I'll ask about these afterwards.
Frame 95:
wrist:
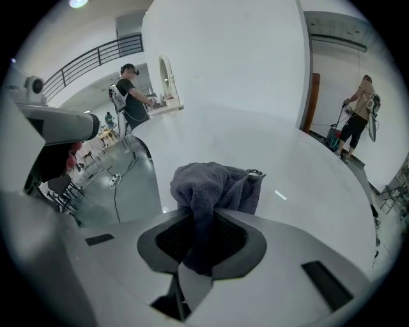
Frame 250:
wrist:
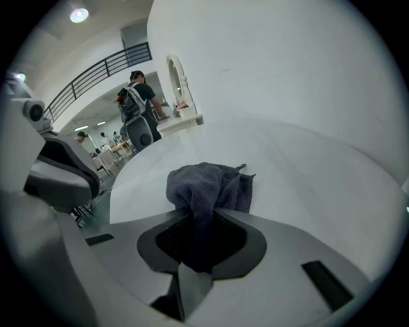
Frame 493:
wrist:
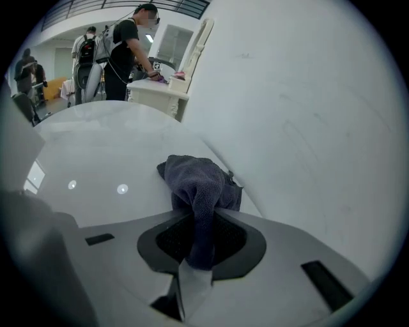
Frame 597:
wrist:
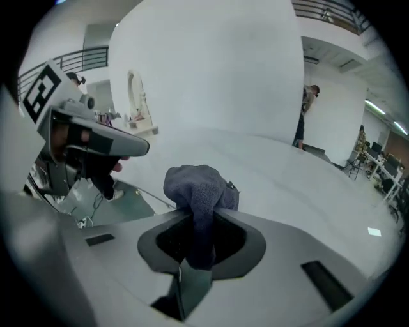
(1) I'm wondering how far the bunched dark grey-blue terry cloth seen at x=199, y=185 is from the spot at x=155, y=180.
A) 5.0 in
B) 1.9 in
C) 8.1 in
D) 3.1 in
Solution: C
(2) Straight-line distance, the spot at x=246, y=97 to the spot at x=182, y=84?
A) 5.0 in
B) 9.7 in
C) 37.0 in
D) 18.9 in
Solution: D
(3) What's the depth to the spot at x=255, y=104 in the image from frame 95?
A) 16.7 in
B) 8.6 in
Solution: A
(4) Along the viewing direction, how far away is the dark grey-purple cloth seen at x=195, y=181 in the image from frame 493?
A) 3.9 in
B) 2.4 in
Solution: A
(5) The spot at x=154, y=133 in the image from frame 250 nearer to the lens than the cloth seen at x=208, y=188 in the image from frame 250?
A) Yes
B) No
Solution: B
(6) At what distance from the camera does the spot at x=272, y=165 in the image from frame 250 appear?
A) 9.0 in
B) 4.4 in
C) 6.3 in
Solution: C
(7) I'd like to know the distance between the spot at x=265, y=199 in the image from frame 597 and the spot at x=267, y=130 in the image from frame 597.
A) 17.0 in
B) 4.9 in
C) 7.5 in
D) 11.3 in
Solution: A
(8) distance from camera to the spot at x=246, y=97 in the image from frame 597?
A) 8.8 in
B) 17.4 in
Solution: B
